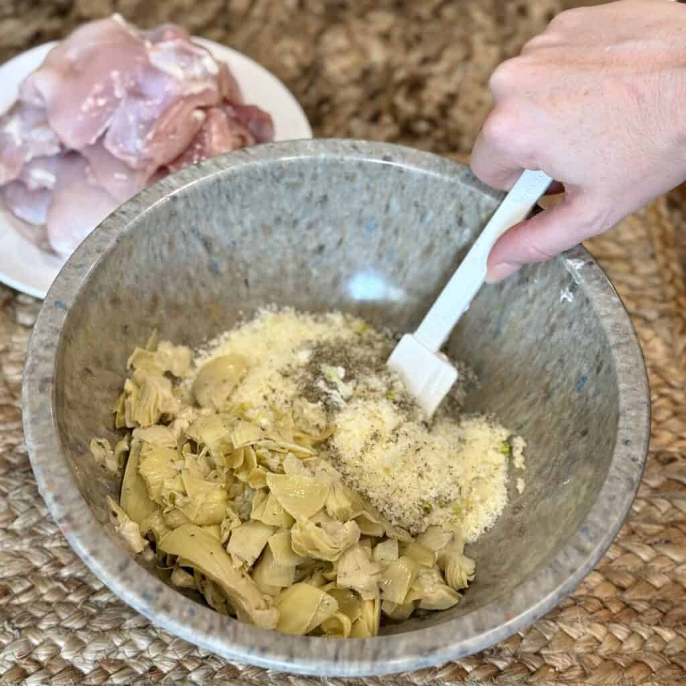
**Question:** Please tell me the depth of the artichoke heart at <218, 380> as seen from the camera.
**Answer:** Approximately 61.6 centimeters.

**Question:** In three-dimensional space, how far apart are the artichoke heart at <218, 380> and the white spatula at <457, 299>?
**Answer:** Approximately 11.8 centimeters.

